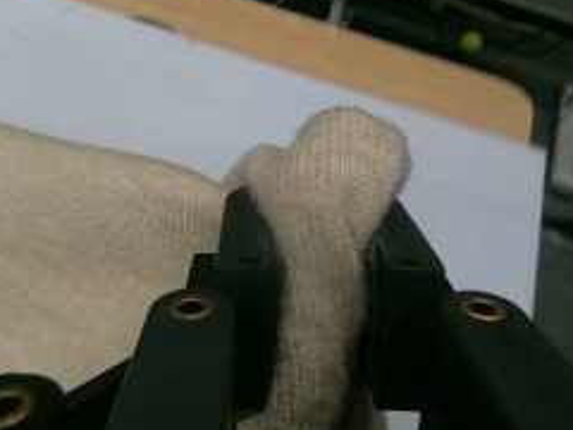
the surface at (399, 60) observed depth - 34.8 centimetres
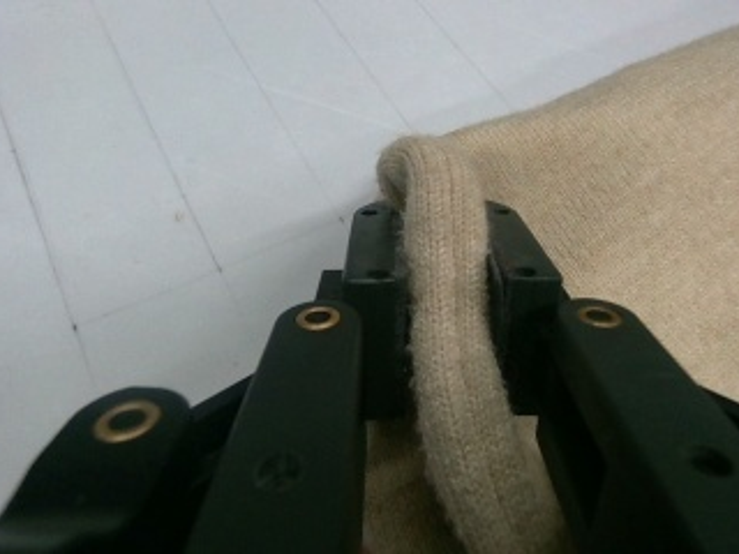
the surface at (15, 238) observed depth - 11.6 centimetres
